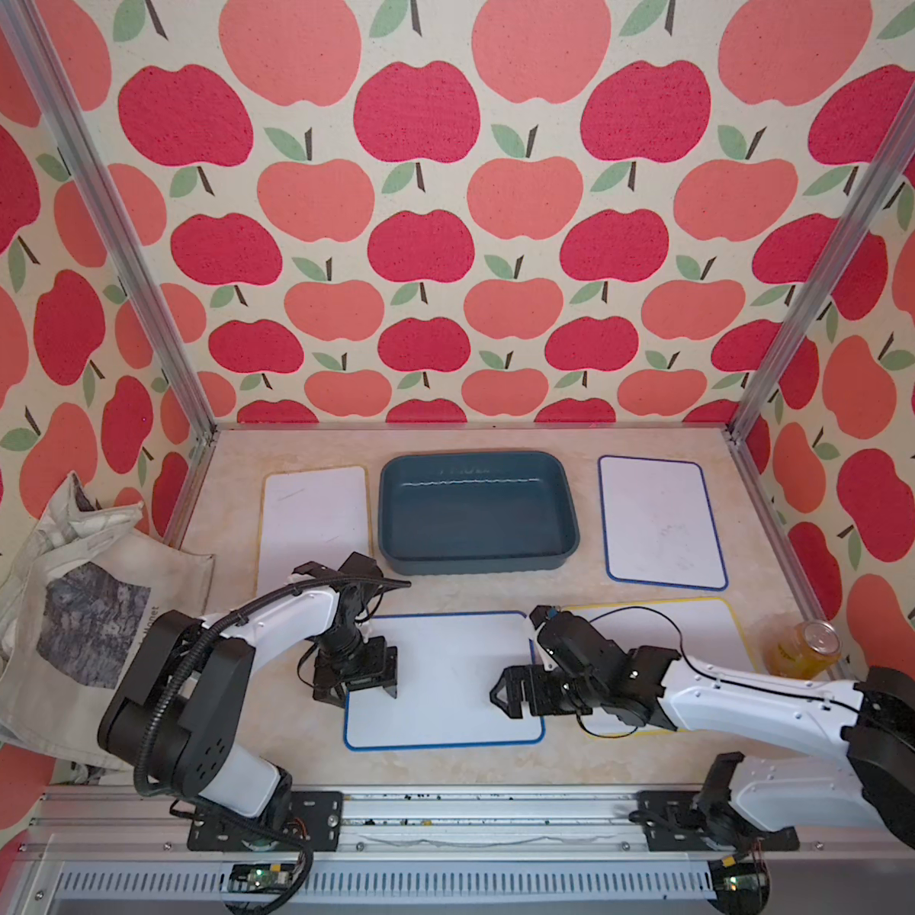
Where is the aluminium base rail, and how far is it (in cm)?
(65, 862), 72.9 cm
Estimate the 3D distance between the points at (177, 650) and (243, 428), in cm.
87.1
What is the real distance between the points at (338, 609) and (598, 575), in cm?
52.8
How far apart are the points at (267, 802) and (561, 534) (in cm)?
63.9
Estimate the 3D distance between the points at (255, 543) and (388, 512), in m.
0.253
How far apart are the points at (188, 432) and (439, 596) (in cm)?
68.7
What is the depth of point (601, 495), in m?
1.113
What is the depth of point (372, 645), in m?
0.807
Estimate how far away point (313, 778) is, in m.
0.799
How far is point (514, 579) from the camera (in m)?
0.993
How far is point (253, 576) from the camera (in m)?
0.998
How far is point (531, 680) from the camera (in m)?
0.745
